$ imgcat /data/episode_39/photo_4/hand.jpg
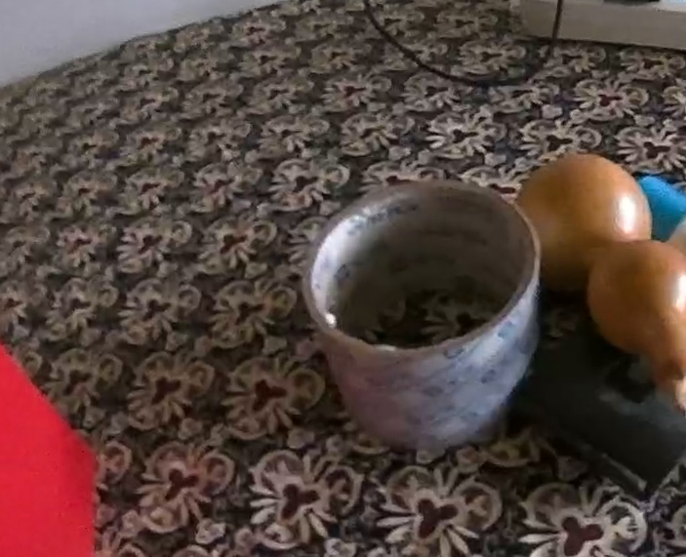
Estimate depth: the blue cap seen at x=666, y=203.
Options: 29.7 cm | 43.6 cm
29.7 cm
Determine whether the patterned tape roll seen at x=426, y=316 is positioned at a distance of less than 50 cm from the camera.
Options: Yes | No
Yes
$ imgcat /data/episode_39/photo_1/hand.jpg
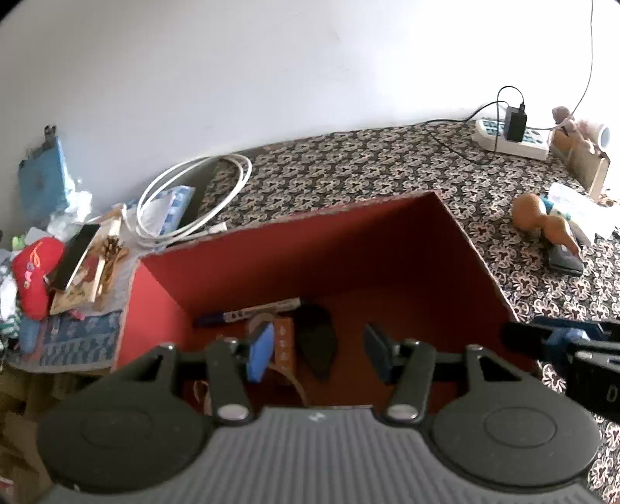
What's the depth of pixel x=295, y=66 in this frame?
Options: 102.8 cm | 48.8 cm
48.8 cm
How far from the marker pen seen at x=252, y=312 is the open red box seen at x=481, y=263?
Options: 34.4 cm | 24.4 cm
24.4 cm
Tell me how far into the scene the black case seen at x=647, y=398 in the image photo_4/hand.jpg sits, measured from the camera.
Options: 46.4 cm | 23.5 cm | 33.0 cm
23.5 cm
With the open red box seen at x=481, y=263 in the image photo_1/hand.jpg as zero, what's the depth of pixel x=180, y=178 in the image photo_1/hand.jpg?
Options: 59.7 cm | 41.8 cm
41.8 cm
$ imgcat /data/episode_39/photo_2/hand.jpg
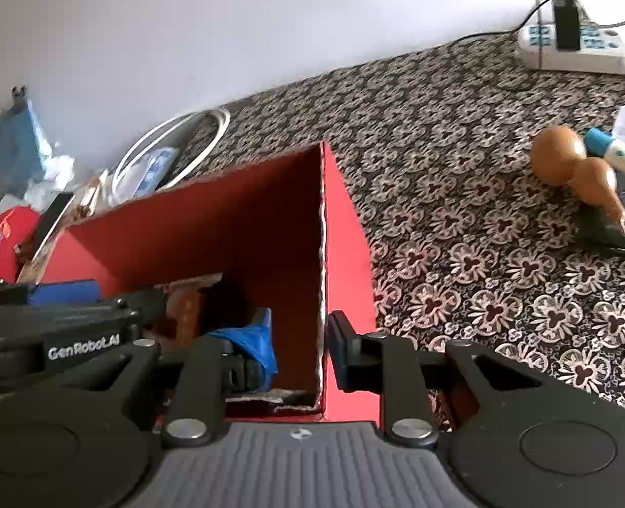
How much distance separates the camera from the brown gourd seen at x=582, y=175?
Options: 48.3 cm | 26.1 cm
26.1 cm
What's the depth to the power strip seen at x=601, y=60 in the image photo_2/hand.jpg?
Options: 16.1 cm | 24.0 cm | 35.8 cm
35.8 cm
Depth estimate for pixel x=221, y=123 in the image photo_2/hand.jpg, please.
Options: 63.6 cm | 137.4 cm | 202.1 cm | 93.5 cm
63.6 cm
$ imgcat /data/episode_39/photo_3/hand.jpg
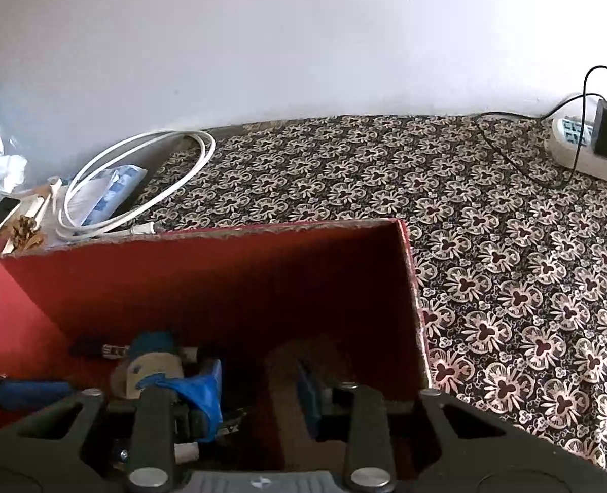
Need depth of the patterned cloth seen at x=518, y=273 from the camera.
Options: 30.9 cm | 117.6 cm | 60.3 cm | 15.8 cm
30.9 cm
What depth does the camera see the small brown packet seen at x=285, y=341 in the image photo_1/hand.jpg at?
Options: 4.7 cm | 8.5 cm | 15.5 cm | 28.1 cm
28.1 cm
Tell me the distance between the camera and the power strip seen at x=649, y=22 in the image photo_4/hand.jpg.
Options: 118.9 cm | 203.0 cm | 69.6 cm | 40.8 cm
40.8 cm
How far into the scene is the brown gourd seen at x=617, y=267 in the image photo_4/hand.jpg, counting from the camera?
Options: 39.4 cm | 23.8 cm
23.8 cm
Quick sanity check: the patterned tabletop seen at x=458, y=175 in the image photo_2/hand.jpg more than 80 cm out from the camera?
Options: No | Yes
No
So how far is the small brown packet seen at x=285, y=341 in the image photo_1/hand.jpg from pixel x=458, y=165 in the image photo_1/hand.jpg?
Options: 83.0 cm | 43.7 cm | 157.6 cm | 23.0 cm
43.7 cm
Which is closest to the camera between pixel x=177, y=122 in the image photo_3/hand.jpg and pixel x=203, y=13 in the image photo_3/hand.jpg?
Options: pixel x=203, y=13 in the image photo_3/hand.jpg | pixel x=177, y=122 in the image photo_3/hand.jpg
pixel x=203, y=13 in the image photo_3/hand.jpg
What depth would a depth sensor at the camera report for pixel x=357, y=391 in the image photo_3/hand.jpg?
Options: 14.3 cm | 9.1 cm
9.1 cm
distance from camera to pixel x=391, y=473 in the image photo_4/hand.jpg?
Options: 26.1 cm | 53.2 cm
26.1 cm
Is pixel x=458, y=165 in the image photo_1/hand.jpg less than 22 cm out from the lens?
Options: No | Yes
No
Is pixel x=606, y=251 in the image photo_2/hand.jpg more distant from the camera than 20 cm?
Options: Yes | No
Yes
